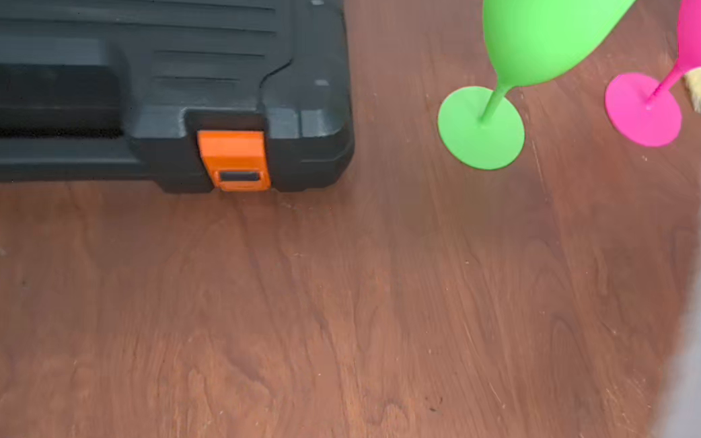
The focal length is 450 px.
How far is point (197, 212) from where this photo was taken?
0.331m

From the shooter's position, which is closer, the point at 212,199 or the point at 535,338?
the point at 535,338

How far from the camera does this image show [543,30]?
0.234 metres

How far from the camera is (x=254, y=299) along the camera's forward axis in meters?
0.309

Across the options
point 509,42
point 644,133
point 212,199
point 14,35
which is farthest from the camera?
point 644,133

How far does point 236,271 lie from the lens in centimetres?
31.6

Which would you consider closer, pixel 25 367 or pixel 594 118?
pixel 25 367

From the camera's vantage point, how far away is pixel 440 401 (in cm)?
28.5

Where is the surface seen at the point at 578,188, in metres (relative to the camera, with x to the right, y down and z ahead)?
(0.189, -0.023, 0.355)

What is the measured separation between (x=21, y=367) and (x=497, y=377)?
0.295 meters

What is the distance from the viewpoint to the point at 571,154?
1.207 ft

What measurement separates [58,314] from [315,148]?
0.185 metres

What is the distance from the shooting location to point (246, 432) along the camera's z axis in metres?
0.276

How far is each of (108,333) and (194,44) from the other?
171mm

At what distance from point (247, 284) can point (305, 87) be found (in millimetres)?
126

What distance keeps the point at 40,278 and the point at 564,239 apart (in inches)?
14.22

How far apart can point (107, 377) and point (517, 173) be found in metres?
0.316

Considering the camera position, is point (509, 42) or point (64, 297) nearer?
point (509, 42)

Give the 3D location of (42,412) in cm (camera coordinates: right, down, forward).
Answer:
(-17.6, 10.7, 28.0)

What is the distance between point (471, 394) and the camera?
28.8cm

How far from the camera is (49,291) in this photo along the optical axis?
30.8cm

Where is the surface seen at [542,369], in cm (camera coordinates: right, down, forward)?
(13.6, 10.0, 29.5)

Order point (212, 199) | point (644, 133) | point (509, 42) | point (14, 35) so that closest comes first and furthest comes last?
point (509, 42), point (14, 35), point (212, 199), point (644, 133)
